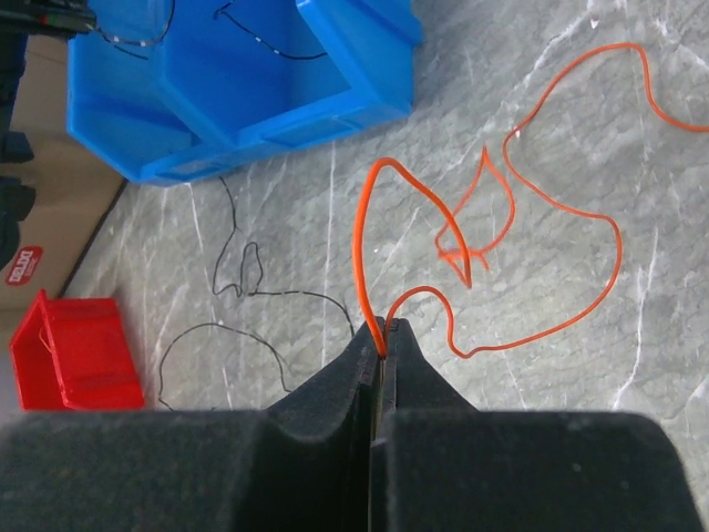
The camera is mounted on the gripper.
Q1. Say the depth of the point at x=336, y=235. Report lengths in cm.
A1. It's 38.5 cm away.

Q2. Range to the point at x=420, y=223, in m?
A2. Around 0.332 m.

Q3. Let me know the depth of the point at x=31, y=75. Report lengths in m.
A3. The point at x=31, y=75 sits about 0.557 m away.

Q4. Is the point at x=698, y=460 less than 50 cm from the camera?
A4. yep

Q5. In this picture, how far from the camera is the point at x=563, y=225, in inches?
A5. Approximately 10.5 in.

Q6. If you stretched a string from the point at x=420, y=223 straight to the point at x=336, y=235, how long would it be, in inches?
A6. approx 3.2 in

